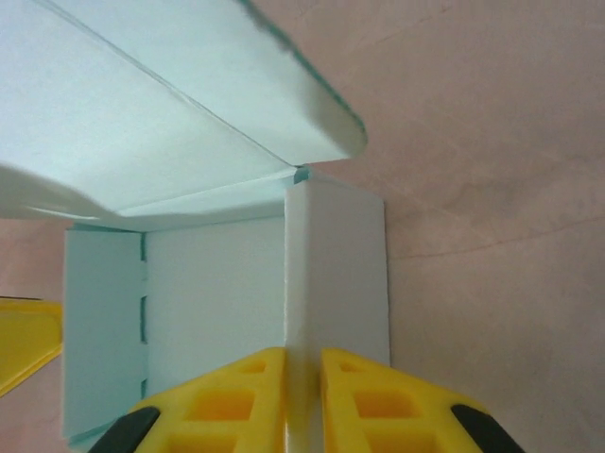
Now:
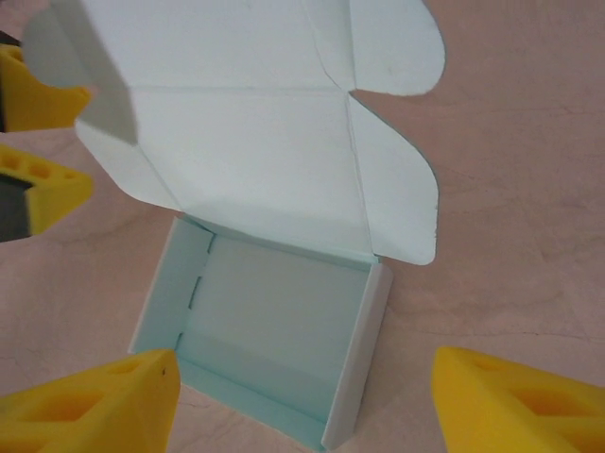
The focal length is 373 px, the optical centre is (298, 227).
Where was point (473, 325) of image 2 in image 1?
[492, 223]
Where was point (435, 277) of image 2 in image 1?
[407, 152]
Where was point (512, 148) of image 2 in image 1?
out of view
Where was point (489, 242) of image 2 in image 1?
[500, 43]
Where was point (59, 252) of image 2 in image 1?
[28, 253]
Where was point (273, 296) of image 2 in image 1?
[197, 251]
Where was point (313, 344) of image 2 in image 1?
[250, 311]
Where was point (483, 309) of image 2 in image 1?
[509, 185]
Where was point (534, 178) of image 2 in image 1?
out of view
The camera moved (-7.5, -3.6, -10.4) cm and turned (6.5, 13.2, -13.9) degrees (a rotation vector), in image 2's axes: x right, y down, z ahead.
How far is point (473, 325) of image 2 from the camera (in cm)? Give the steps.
In image 1: (492, 223)
Lens distortion: small
Corrected for the turn = (492, 223) rotated by (-6.5, -13.2, 13.9) degrees = (386, 297)
Shift in x = 386 - 473 = -87 px
Pixels from centre = 386 - 298 = 88 px
Depth = (focal length * move right - pixels from centre * move ahead) / shift = (373 * (-7.5) - 88 * (-10.4)) / (-87) = (-2797.5 - (-915.2)) / (-87) = -1882.3 / (-87) = 21.6 cm
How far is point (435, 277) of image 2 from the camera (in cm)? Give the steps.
In image 1: (407, 152)
Lens distortion: small
Corrected for the turn = (407, 152) rotated by (-6.5, -13.2, 13.9) degrees = (327, 214)
Shift in x = 327 - 435 = -108 px
Pixels from centre = 327 - 298 = 29 px
Depth = (focal length * move right - pixels from centre * move ahead) / shift = (373 * (-7.5) - 29 * (-10.4)) / (-108) = (-2797.5 - (-301.6)) / (-108) = -2495.9 / (-108) = 23.1 cm
